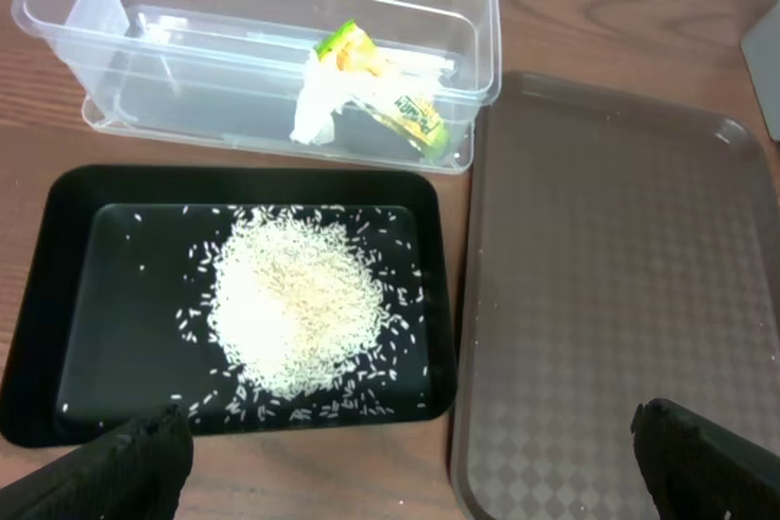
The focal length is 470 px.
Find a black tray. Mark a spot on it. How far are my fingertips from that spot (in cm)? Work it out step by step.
Where the fingertips would meet: at (404, 426), depth: about 9.5 cm
Black tray: at (103, 358), depth: about 31.4 cm
Ahead = object depth - fingertip depth = 31.4 - 9.5 = 21.9 cm
Right of the fingertips: about -20.6 cm
Down from the fingertips: about 3.2 cm
Straight-line distance = sqrt(ahead^2 + right^2 + down^2) = sqrt(21.9^2 + (-20.6)^2 + 3.2^2) = 30.2 cm
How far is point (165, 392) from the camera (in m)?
0.312
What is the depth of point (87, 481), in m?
0.068
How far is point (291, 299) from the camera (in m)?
0.345
